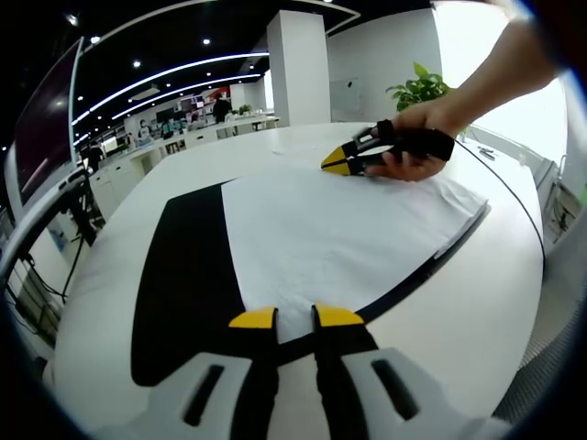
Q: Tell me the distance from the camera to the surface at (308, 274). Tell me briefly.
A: Approximately 14.7 centimeters.
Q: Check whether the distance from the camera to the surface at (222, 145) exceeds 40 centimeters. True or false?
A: true
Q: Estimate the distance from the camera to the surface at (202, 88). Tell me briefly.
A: It's roughly 480.6 centimeters from the lens.
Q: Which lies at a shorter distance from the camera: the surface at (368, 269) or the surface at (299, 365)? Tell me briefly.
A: The surface at (299, 365) is closer to the camera.
